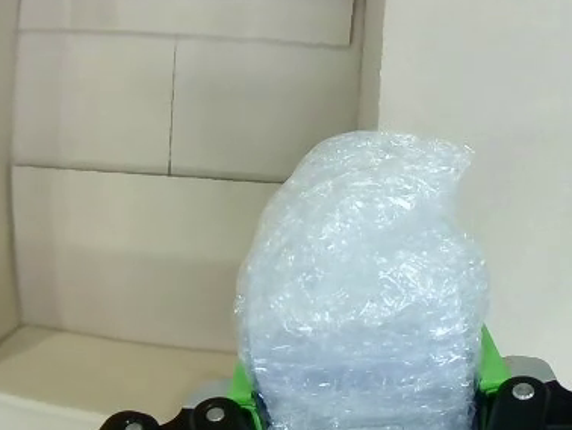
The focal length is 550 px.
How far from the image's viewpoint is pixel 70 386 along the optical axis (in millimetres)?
321

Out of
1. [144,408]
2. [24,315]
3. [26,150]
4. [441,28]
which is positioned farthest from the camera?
[24,315]

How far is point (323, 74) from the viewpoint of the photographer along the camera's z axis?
342 mm

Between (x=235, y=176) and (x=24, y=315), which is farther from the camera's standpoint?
(x=24, y=315)

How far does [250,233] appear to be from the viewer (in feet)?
1.198

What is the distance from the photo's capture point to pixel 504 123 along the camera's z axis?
0.237 m

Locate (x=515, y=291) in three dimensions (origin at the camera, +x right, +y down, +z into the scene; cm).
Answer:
(11.1, 3.9, 25.1)

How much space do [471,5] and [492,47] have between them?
0.022 m

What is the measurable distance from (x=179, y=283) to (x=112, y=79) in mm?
148

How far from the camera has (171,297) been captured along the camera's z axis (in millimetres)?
379

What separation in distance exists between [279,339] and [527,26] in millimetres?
199

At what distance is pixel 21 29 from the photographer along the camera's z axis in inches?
13.89

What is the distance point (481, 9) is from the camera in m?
0.229

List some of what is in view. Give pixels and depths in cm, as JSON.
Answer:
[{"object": "wrapped clock", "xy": [365, 265], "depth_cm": 10.9}, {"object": "open cardboard box", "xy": [162, 99], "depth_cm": 35.4}]

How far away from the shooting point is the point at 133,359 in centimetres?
36.5

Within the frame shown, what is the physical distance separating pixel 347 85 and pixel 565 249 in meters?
0.171

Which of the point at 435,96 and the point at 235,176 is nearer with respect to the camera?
the point at 435,96

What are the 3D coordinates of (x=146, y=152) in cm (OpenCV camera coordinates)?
(-9.5, -4.1, 36.2)
